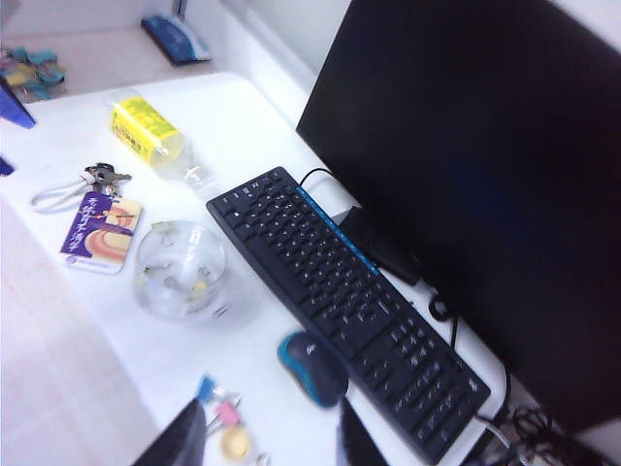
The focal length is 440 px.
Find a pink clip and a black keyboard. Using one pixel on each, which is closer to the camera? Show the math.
Pink clip: at (227, 413), depth ≈ 46.9 cm
Black keyboard: at (421, 385), depth ≈ 55.4 cm
Compare the depths: 46.9 < 55.4
Closer to the camera: pink clip
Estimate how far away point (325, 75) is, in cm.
59.6
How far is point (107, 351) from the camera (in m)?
0.525
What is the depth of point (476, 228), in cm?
50.8
